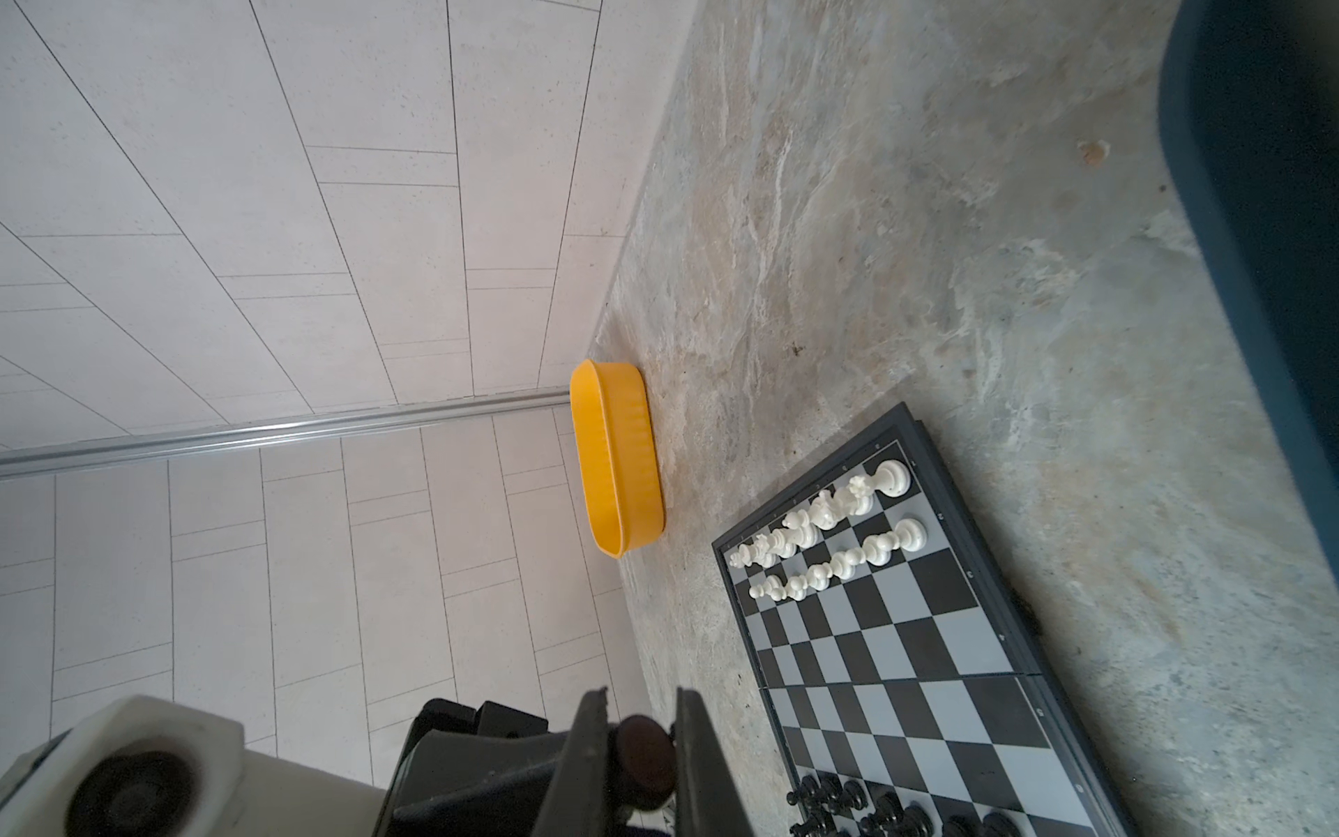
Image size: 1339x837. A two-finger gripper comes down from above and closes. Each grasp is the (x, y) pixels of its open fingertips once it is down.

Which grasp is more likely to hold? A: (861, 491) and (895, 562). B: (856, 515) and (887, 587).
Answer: B

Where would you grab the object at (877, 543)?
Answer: [[867, 518], [891, 578]]

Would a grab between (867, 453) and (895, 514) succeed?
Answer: Yes

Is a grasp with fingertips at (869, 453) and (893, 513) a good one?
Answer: Yes

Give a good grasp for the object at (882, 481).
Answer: [[858, 458], [887, 518]]

